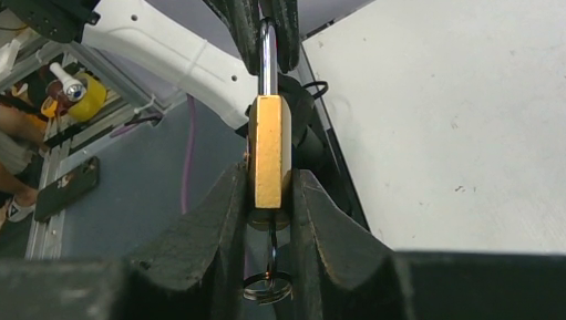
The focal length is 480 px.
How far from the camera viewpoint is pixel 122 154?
2.865ft

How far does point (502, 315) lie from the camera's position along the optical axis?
3.3 cm

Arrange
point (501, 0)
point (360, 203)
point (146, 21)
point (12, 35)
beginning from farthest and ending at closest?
point (12, 35) → point (501, 0) → point (360, 203) → point (146, 21)

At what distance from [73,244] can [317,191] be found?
0.791 meters

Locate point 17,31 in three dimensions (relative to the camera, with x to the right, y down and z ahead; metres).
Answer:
(-0.721, -0.347, 1.262)

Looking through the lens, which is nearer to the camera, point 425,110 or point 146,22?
point 146,22

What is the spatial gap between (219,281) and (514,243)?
1.546 feet

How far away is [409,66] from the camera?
65.2cm

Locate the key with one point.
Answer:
(267, 277)

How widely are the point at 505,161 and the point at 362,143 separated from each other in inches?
6.89

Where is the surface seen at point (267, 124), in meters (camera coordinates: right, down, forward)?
(-0.004, -0.010, 0.132)

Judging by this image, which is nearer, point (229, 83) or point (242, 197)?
point (242, 197)

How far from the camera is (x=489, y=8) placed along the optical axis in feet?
2.077

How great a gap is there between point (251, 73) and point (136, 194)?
684mm

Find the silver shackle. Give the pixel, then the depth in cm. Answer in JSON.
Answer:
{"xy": [267, 55], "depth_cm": 14.9}

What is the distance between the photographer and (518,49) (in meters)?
0.579

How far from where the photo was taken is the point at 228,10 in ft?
0.561

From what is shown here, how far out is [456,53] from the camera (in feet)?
2.040

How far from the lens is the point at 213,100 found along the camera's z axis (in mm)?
521
